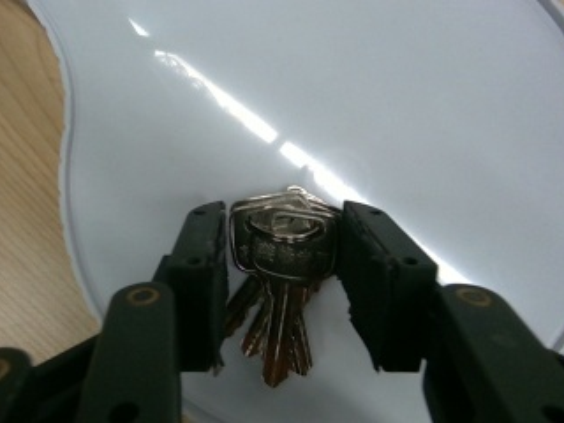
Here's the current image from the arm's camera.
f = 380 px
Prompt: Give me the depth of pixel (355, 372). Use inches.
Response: 4.9 inches

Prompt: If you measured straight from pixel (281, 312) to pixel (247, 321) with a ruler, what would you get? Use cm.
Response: 1.3 centimetres

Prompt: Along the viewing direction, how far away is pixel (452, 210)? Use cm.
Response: 12.7 centimetres

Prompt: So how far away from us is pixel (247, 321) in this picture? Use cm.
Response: 10.6 centimetres

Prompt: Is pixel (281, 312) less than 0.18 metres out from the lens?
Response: yes

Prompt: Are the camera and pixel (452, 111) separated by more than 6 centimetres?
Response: yes

